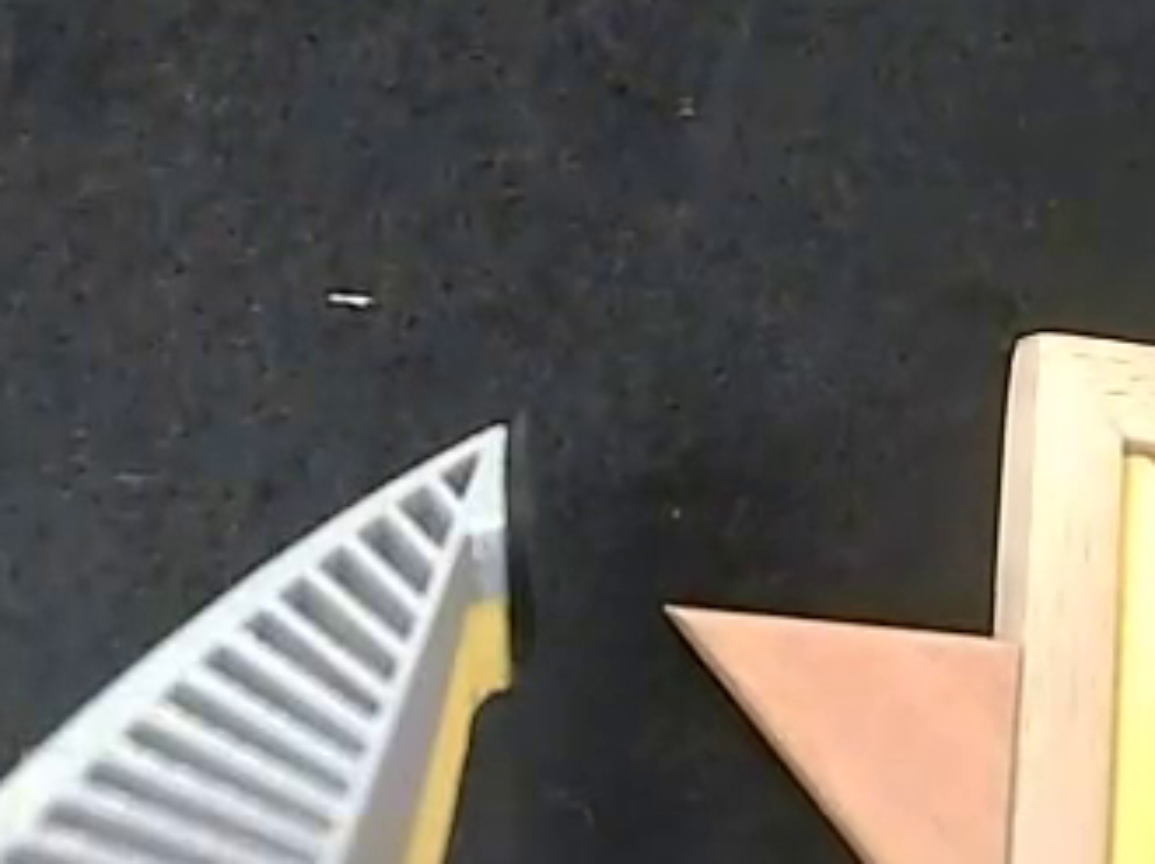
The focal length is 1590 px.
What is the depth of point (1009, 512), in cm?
16.3
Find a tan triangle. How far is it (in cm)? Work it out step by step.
Pixel: (880, 732)
Opposite edges: (823, 810), (1021, 654)
Span in pixels = sqrt((1021 - 823)^2 + (810 - 654)^2) = 252 px
Physical span ≈ 2.5 cm
Depth = focal length * physical span / span in pixels = 1590 * 2.5 / 252 = 15.8 cm
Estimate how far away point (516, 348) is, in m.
0.162
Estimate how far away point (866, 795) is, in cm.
15.3
